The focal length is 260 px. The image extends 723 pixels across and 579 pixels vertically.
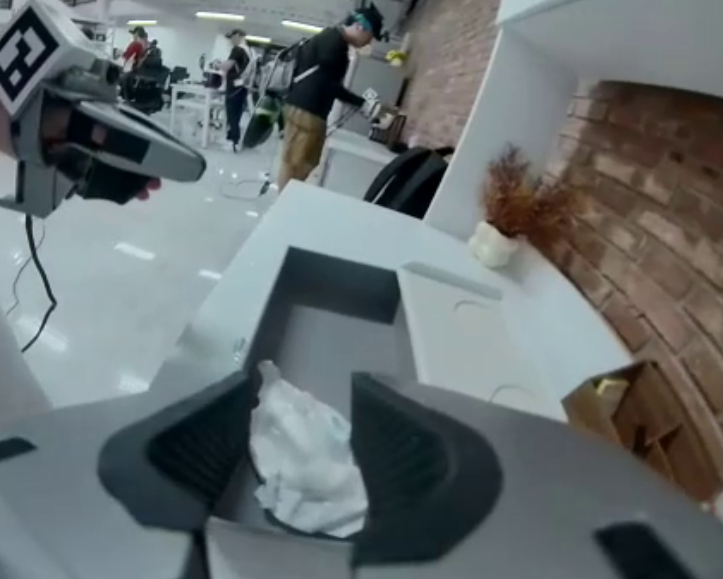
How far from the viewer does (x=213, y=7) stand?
6.678 ft

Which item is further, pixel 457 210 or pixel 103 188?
pixel 457 210

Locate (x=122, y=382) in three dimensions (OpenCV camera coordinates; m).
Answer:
(-0.768, 0.356, 0.638)

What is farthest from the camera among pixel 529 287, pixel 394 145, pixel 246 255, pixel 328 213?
pixel 394 145

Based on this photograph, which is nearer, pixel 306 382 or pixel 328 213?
pixel 306 382

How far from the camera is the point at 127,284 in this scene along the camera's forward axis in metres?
0.87

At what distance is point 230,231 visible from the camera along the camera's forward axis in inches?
56.02

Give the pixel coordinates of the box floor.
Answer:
(327, 316)

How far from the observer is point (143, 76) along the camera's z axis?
1.52 m

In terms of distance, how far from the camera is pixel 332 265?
27.7 cm

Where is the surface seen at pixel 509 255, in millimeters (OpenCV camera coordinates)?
(339, -68, 575)

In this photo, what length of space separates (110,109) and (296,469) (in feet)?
0.92

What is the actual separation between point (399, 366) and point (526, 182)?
498 millimetres

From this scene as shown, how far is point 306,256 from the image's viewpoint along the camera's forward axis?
0.27 m

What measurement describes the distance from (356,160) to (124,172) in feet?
4.54

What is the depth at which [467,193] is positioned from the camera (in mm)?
613

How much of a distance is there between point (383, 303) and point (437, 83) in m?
1.87

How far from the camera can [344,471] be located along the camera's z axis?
5.85 inches
